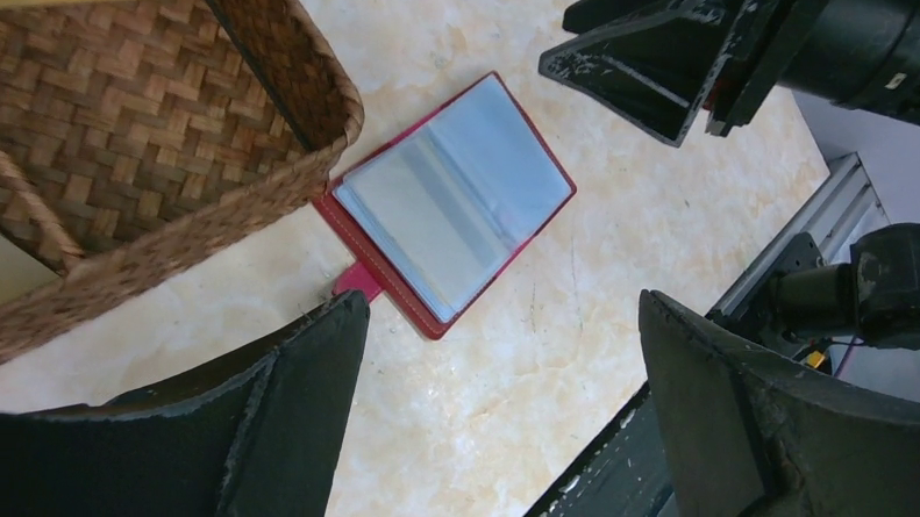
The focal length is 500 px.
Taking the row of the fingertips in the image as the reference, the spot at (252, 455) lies below it.
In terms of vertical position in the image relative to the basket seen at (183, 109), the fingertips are further down.
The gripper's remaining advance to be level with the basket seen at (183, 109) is 119 millimetres.
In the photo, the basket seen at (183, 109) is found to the left of the gripper.
